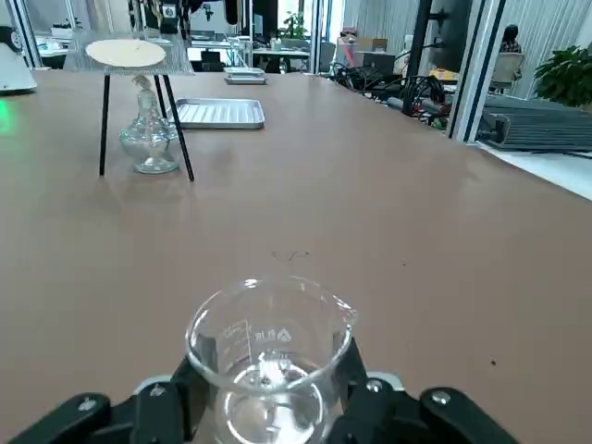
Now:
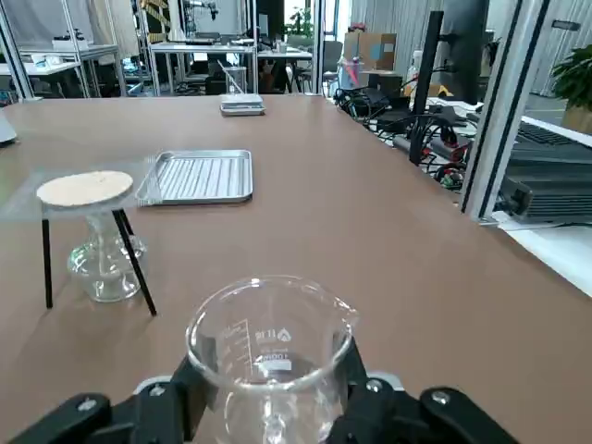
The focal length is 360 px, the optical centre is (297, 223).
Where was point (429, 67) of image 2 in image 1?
[420, 43]
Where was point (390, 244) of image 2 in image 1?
[388, 154]
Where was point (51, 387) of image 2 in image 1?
[117, 209]
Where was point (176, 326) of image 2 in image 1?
[212, 186]
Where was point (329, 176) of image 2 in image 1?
[331, 118]
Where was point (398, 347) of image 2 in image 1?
[397, 199]
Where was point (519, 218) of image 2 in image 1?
[499, 146]
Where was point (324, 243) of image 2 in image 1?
[331, 151]
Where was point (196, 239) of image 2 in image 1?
[219, 146]
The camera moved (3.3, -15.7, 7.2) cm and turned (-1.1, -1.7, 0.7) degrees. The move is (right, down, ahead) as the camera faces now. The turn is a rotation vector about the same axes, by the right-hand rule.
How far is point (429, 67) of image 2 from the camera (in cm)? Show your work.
In image 1: (420, 43)
Lens distortion: small
Corrected for the turn = (420, 43) rotated by (1.1, 1.7, -0.7) degrees = (431, 31)
Shift in y = 31 - 67 = -36 px
Pixels from centre = 31 - 223 = -192 px
Depth = (focal length * move down - pixels from centre * move ahead) / shift = (360 * (-15.7) - (-192) * 7.2) / (-36) = (-5652 - (-1382.4)) / (-36) = -4269.6 / (-36) = 118.6 cm
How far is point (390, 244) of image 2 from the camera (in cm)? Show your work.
In image 1: (388, 154)
Lens distortion: small
Corrected for the turn = (388, 154) rotated by (1.1, 1.7, -0.7) degrees = (399, 145)
Shift in y = 145 - 244 = -99 px
Pixels from centre = 145 - 223 = -78 px
Depth = (focal length * move down - pixels from centre * move ahead) / shift = (360 * (-15.7) - (-78) * 7.2) / (-99) = (-5652 - (-561.6)) / (-99) = -5090.4 / (-99) = 51.4 cm
